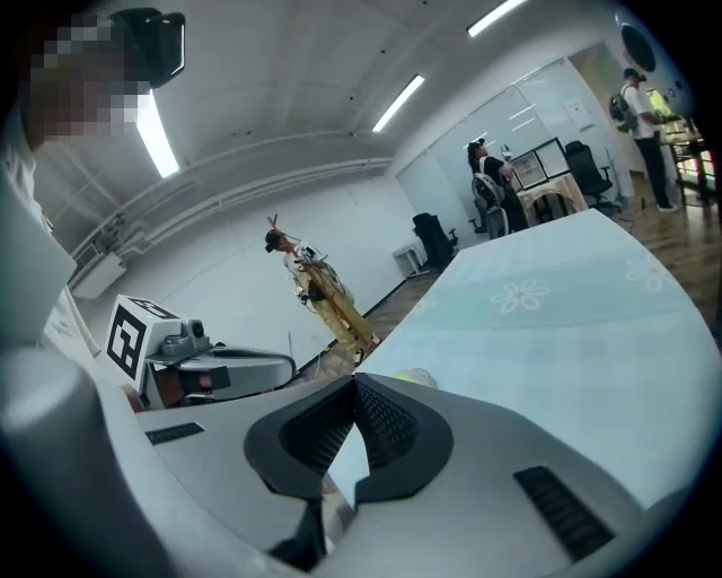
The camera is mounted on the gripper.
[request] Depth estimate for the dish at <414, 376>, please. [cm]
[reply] approx. 33.1 cm
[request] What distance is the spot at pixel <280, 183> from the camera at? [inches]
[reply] approx. 89.8 in
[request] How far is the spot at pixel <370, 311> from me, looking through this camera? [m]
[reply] approx. 3.171 m
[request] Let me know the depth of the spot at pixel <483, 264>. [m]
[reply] approx. 0.642 m
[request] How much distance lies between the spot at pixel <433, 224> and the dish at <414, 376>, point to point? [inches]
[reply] approx. 111.4 in
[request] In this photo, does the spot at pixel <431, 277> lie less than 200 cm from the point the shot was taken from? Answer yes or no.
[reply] no
